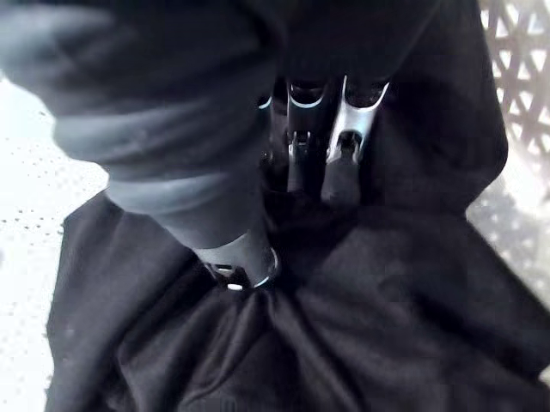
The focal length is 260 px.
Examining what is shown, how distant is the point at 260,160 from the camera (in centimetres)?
7.0

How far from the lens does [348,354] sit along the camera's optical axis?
0.081 metres

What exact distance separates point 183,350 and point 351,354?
0.053m

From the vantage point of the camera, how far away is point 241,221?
69mm

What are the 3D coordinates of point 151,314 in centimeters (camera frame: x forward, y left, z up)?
(9.1, 4.1, -3.5)

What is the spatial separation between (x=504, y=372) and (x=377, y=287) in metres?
0.046

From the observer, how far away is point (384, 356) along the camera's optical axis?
0.079 meters

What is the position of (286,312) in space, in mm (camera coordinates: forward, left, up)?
(90, -6, -34)

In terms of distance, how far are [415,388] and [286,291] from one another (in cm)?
4.7

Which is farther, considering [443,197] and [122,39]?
[443,197]

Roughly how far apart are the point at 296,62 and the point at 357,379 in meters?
0.091

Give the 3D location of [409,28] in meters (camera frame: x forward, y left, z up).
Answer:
(0.060, -0.033, 0.043)

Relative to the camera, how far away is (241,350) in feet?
0.271

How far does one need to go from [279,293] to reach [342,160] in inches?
2.17

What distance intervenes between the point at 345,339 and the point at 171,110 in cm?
8.1

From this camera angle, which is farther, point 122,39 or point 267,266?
point 267,266

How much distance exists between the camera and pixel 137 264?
0.099 m

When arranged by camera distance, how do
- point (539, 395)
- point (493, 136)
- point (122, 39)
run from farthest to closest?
point (493, 136) > point (539, 395) > point (122, 39)

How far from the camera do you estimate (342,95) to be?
0.088 metres

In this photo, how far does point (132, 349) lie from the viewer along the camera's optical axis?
0.089m

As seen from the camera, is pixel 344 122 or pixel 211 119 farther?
pixel 344 122

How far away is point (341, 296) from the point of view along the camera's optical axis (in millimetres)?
89

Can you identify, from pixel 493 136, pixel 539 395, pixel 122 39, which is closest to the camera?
pixel 122 39
